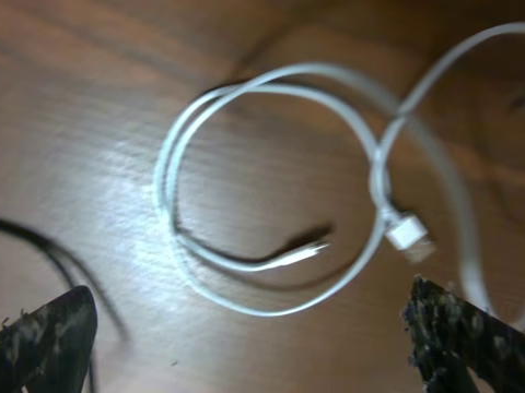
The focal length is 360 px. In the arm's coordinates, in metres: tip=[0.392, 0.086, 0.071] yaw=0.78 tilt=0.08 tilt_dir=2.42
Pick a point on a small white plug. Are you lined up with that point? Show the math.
Small white plug: pixel (408, 238)
Where the gripper would land: (245, 208)
Error right in the picture ≈ 0.081 m
Error up in the picture ≈ -0.014 m
Picture right, in the arm's axes = (cos(yaw), sin(yaw)) = (cos(0.78), sin(0.78)) = (0.711, 0.703)
Picture up, in the arm's axes = (-sin(yaw), cos(yaw)) = (-0.703, 0.711)
Move = error right × picture right + error up × picture up = 0.081 × (0.711, 0.703) + (-0.014) × (-0.703, 0.711) = (0.067, 0.047) m
Goal = tip + move = (0.392, 0.086) + (0.067, 0.047) = (0.459, 0.133) m
Distance to move = √(0.067² + 0.047²) = 0.082 m
Lined up (within 0.02 m)? 0.082 ≥ 0.02, so no
